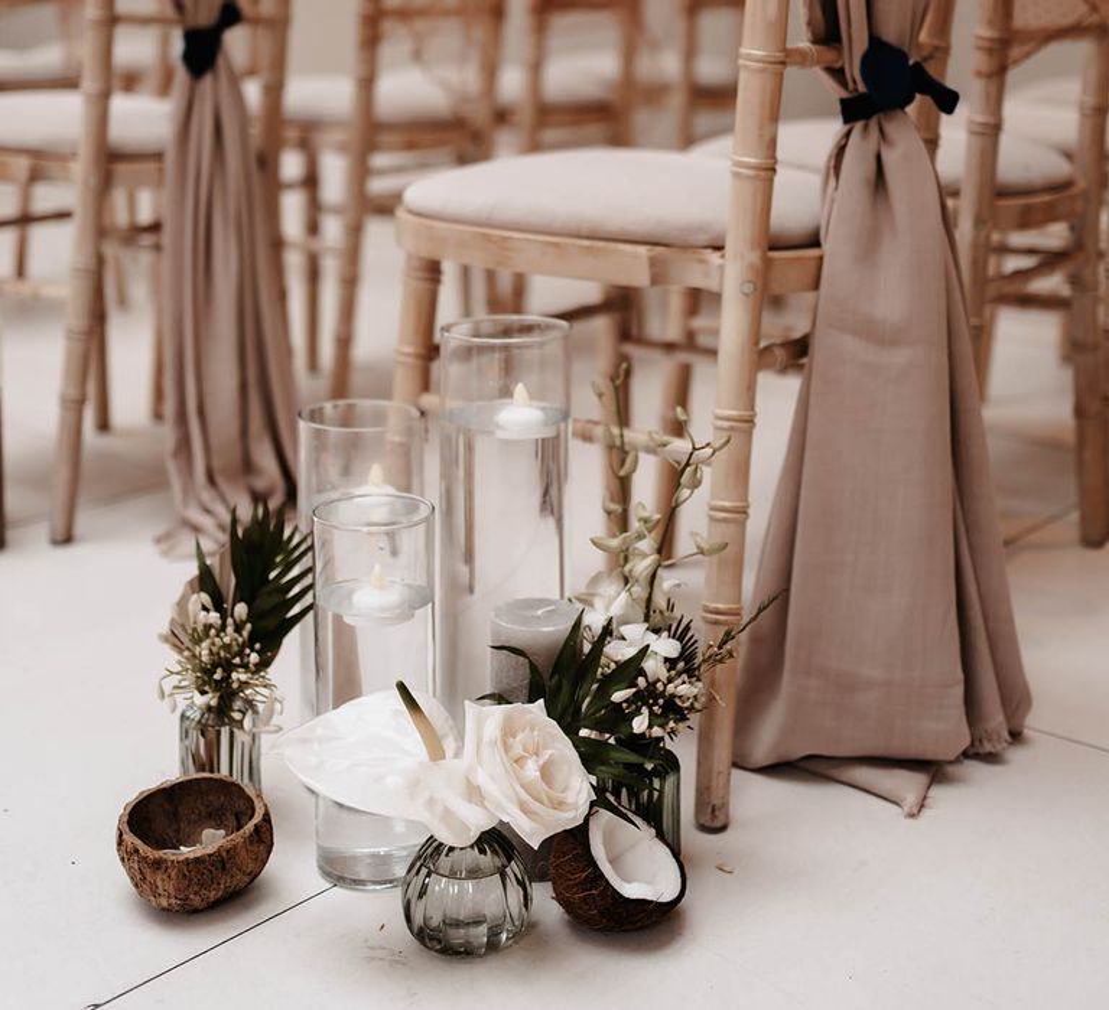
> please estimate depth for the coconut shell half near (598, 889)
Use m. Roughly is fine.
around 1.7 m
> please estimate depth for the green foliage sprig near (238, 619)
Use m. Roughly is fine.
around 1.8 m
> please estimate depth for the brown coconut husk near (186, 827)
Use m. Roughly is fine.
around 1.7 m
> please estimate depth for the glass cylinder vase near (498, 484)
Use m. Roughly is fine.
around 1.8 m
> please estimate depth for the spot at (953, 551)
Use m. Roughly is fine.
around 1.9 m
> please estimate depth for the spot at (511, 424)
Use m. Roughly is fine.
around 1.8 m
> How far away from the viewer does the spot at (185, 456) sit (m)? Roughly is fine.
around 2.5 m
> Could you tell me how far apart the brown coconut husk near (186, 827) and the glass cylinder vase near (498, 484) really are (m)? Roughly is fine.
around 0.4 m
